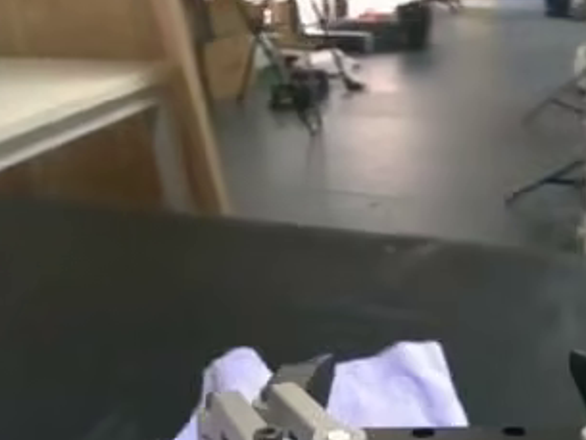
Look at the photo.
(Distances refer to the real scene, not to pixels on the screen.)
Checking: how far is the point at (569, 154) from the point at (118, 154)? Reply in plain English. I'd say 218 centimetres.
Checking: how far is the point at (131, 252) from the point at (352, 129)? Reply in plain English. I'd say 293 centimetres.
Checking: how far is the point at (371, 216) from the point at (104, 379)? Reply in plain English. I'd say 212 centimetres.
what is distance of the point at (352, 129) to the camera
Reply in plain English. 335 centimetres from the camera.
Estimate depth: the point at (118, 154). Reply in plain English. Maybe 126 centimetres.
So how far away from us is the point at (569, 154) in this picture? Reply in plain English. 275 centimetres.
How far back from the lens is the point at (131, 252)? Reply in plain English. It's roughly 49 centimetres from the lens.
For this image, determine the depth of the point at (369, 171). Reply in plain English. 282 centimetres, roughly.
